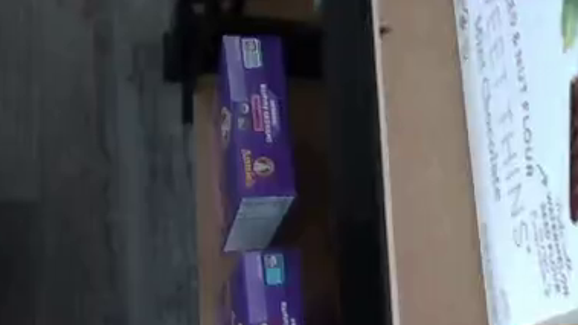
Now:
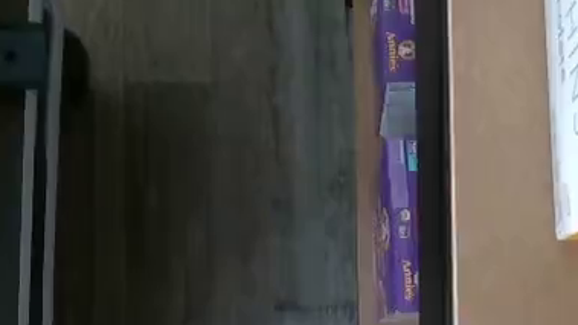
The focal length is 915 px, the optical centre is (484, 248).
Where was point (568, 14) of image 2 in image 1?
[503, 142]
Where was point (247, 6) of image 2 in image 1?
[78, 122]
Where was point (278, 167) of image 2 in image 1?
[111, 285]
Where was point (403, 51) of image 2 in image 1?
[259, 167]
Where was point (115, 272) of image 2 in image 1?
out of view
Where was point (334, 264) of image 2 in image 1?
out of view
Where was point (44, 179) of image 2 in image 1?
out of view
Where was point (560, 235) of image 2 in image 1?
out of view
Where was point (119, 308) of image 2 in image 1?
out of view
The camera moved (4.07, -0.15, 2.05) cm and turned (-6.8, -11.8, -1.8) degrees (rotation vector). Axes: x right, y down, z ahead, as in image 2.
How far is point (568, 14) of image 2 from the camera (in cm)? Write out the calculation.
Same point in image 1: (503, 142)
Lens distortion: small
Corrected for the turn = (503, 142) rotated by (6.8, 11.8, 1.8) degrees = (703, 29)
Shift in x = 703 - 568 = 135 px
Pixels from centre = 703 - 484 = 219 px
Depth = (focal length * move right - pixels from centre * move ahead) / shift = (915 * 4.07 - 219 * 2.05) / 135 = (3724.05 - 448.95) / 135 = 3275.1 / 135 = 24.3 cm
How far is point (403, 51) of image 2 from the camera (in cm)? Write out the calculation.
Same point in image 1: (259, 167)
Lens distortion: small
Corrected for the turn = (259, 167) rotated by (6.8, 11.8, 1.8) degrees = (454, 55)
Shift in x = 454 - 403 = 51 px
Pixels from centre = 454 - 484 = -30 px
Depth = (focal length * move right - pixels from centre * move ahead) / shift = (915 * 4.07 - (-30) * 2.05) / 51 = (3724.05 - (-61.5)) / 51 = 3785.55 / 51 = 74.2 cm
